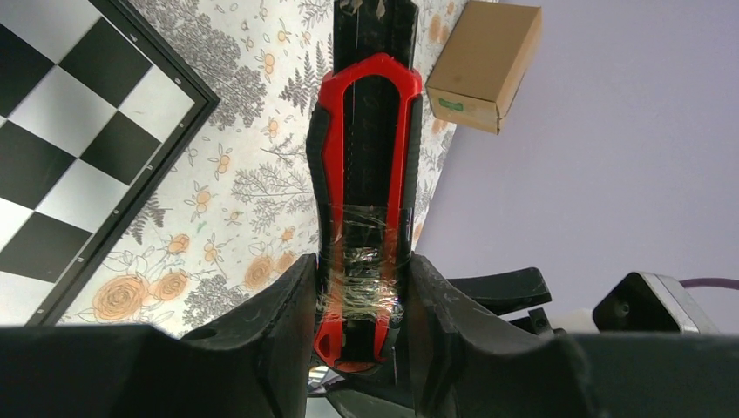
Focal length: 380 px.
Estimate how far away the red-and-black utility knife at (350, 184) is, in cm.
11.4
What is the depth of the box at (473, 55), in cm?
61.8
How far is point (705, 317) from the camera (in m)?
0.17
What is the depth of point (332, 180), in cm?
11.3
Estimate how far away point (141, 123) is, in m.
0.23
